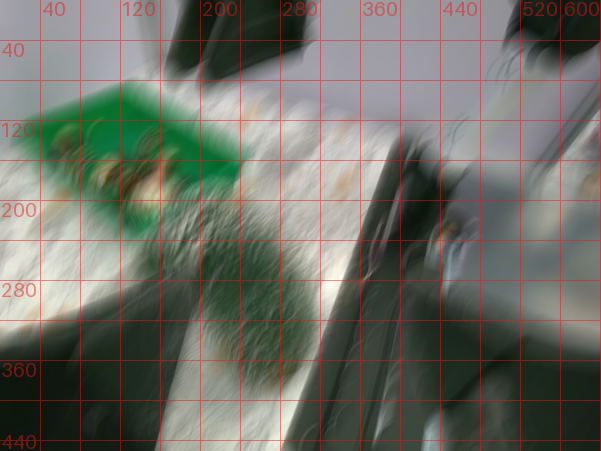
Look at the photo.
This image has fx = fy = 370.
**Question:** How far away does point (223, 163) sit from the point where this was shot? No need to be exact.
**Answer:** Approx. 73 cm

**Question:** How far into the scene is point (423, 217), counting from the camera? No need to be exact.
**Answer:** Approx. 65 cm

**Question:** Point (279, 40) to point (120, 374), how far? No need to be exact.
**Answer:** Approx. 25 cm

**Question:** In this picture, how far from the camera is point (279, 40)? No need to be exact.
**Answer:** Approx. 26 cm

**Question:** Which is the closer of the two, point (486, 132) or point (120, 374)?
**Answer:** Point (120, 374)

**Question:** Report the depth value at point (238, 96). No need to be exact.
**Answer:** Approx. 95 cm

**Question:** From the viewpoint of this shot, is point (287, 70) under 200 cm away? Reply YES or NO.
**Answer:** YES

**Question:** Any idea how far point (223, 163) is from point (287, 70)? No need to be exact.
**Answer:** Approx. 34 cm

